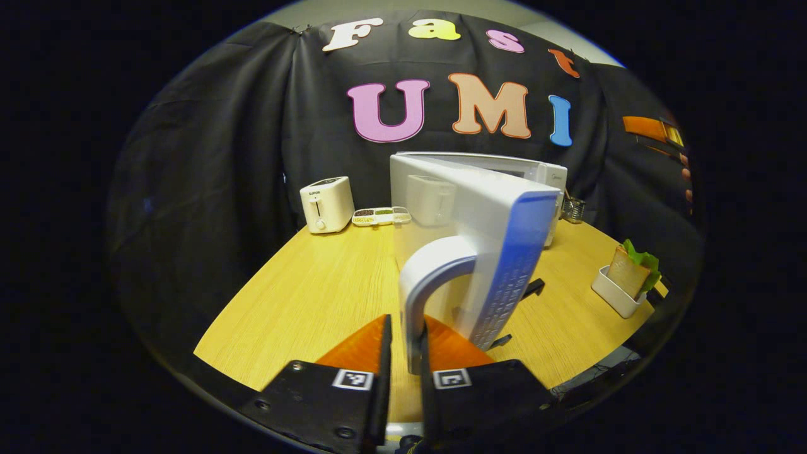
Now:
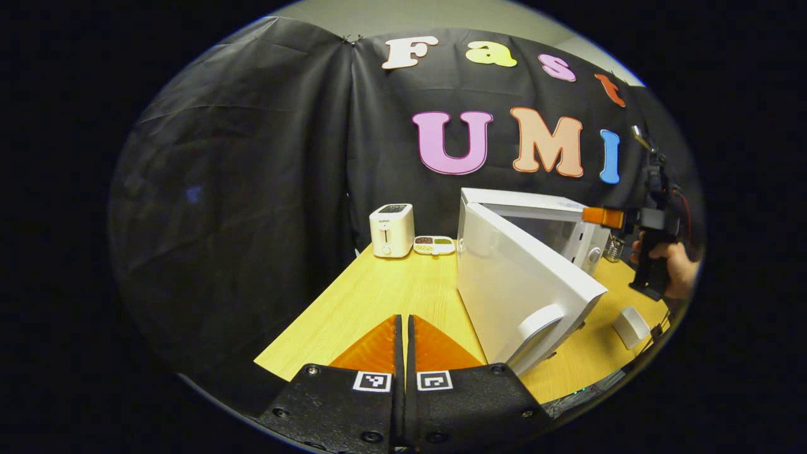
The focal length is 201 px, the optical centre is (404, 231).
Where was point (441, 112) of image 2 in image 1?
[376, 83]
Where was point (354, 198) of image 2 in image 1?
[289, 178]
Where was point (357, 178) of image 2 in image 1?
[292, 158]
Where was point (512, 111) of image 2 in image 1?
[450, 77]
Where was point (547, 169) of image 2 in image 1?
[490, 130]
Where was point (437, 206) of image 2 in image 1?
[377, 178]
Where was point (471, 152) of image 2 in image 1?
[408, 119]
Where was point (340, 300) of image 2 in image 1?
[269, 281]
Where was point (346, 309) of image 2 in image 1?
[274, 290]
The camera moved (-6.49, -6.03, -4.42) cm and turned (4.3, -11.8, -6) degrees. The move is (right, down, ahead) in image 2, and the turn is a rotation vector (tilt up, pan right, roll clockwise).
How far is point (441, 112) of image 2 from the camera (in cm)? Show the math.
Match in image 1: (376, 83)
Lens distortion: too large to triangulate
Depth by eye: about 63.9 cm
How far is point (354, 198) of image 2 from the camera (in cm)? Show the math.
Match in image 1: (289, 178)
Lens distortion: too large to triangulate
Depth by eye: about 80.4 cm
